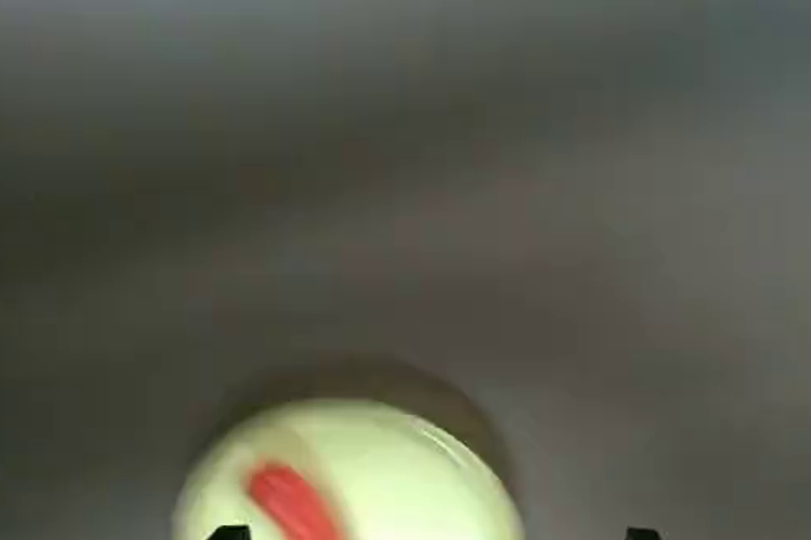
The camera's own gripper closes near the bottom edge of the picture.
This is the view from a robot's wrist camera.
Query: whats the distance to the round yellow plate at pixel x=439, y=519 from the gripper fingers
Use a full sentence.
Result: The round yellow plate at pixel x=439, y=519 sits 22.2 cm from the gripper's fingertips.
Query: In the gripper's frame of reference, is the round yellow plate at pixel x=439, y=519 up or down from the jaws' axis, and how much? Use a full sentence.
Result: For the arm to point straight at the round yellow plate at pixel x=439, y=519, its up/down shift in gripper coordinates is 8.5 cm down.
